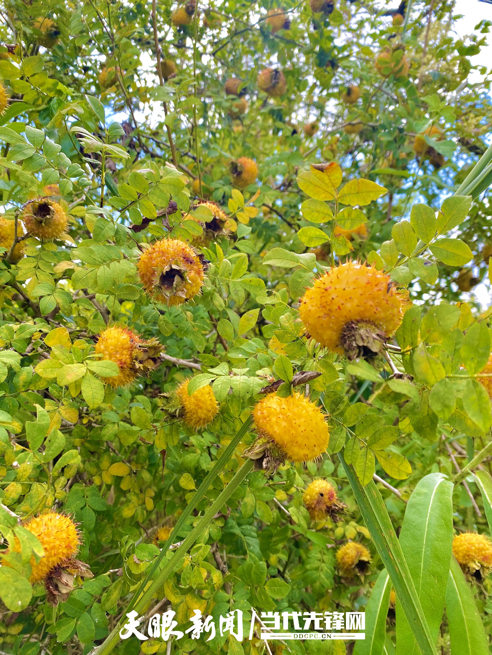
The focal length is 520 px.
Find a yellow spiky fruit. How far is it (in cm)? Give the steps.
Pixel: (353, 308)
Edges: (300, 315), (406, 303)
Size in pixels = sqrt((406 - 300)^2 + (315 - 303)^2) = 107 px
Real size: about 3.8 cm
Depth = focal length * real size / size in pixels = 520 * 3.8 / 107 = 18.5 cm
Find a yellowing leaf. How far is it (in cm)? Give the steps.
Pixel: (360, 192)
Edges: (338, 195), (386, 189)
Size in pixels = sqrt((386 - 338)^2 + (195 - 189)^2) = 48 px
Real size: about 2.0 cm
Depth = focal length * real size / size in pixels = 520 * 2.0 / 48 = 21.7 cm
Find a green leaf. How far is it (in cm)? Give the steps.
Pixel: (37, 428)
Edges: (31, 449), (43, 408)
Size in pixels = sqrt((43 - 31)^2 + (449 - 408)^2) = 43 px
Real size: about 1.8 cm
Depth = focal length * real size / size in pixels = 520 * 1.8 / 43 = 21.8 cm
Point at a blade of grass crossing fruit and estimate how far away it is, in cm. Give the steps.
Pixel: (195, 503)
Edges: (128, 610), (251, 416)
Size in pixels = sqrt((251 - 128)^2 + (610 - 416)^2) = 230 px
Real size: about 10.2 cm
Depth = focal length * real size / size in pixels = 520 * 10.2 / 230 = 23.1 cm
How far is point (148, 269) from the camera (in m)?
0.25
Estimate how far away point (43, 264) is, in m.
0.29
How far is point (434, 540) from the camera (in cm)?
24.4
